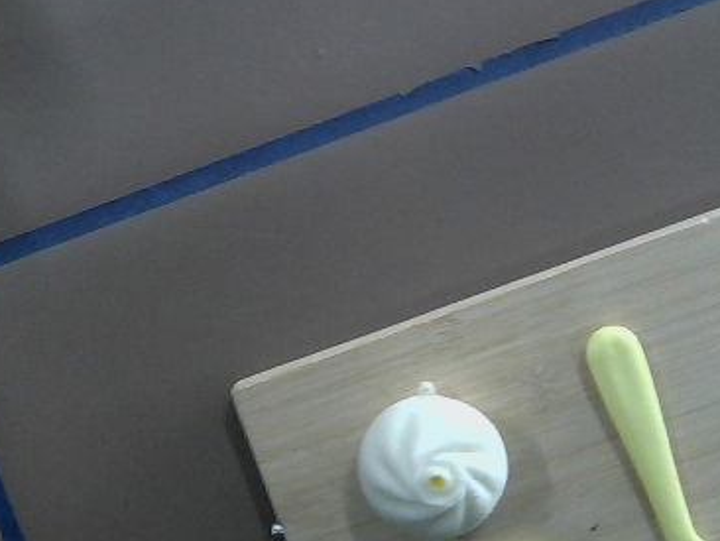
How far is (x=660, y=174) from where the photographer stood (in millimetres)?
401

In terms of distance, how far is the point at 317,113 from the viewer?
401 millimetres

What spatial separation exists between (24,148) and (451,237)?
19.2 cm

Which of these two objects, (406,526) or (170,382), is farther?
(170,382)

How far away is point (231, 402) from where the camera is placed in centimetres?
40.3

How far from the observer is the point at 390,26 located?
401 mm

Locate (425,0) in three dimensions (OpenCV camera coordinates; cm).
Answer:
(2.8, -11.6, 40.0)

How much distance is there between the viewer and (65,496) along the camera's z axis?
0.403m

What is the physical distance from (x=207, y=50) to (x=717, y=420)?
0.880 ft

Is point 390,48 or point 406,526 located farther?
point 390,48

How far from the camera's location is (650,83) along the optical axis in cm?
40.1

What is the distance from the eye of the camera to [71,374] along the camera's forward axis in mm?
402

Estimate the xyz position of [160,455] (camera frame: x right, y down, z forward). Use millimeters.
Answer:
(-89, 82, 402)

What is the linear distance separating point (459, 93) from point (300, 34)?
0.242 feet

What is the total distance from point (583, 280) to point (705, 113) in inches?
3.57

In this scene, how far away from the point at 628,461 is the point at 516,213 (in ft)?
0.377

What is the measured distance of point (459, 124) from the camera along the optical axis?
1.316 ft

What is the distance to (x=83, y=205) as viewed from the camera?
0.401 m

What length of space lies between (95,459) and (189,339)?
0.226 ft

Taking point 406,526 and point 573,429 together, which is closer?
point 406,526

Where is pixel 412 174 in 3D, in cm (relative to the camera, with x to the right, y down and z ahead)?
(2.3, -4.2, 40.1)
